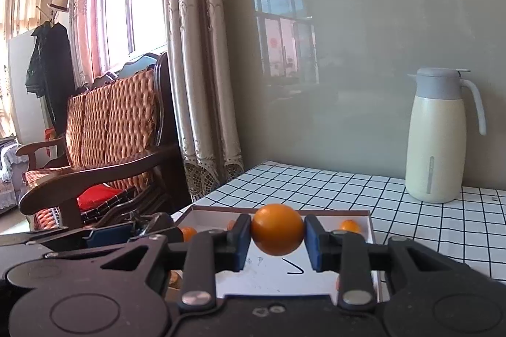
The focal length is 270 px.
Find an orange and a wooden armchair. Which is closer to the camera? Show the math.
Orange: pixel (278, 229), depth ≈ 12.7 cm
Wooden armchair: pixel (112, 141), depth ≈ 107.9 cm
Compare the depths: 12.7 < 107.9
Closer: orange
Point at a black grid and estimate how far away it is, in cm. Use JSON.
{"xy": [468, 236], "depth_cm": 37.3}
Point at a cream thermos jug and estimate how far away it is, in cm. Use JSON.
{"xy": [436, 141], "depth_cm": 45.7}
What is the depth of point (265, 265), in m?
0.390
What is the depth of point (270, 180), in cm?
69.7
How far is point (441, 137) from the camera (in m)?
0.451
